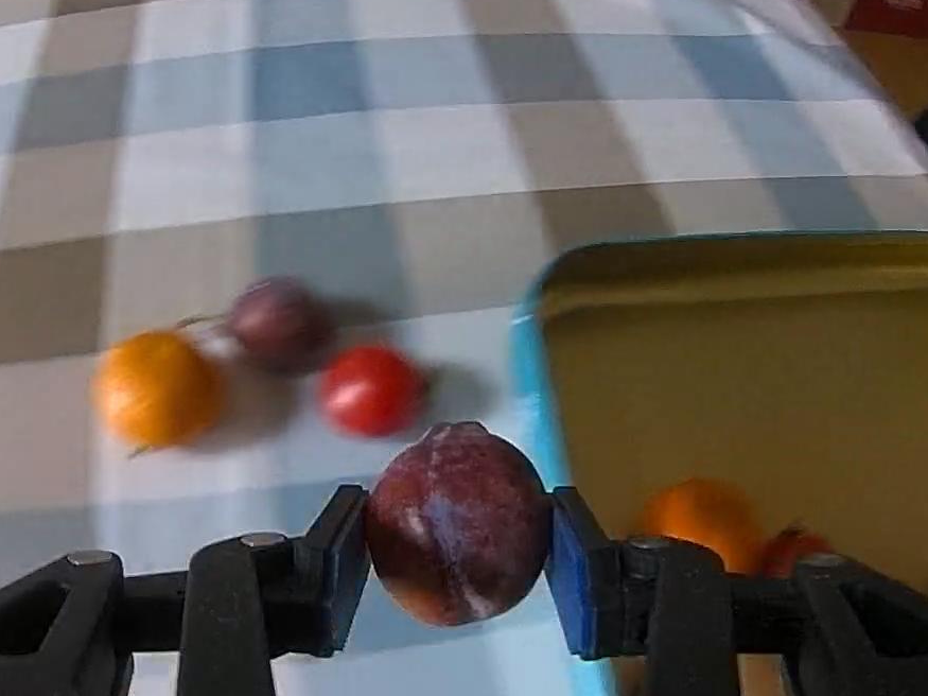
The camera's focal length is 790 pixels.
(1) Picture-wise, does getting the tray @ (861, 277) to the plum require moving it down or up?
1. up
2. down
Solution: 2
(2) is a 0.6 inches opening between the fingers too small for the plum?
1. No
2. Yes
Solution: 2
(3) Would a robot that picked up the tray @ (861, 277) and carried it to the plum need to move it farther from the camera or closer to the camera?
1. farther
2. closer
Solution: 2
(4) Moving the plum toward the tray @ (861, 277): is that a move to the left or to the right in this view?
1. left
2. right
Solution: 2
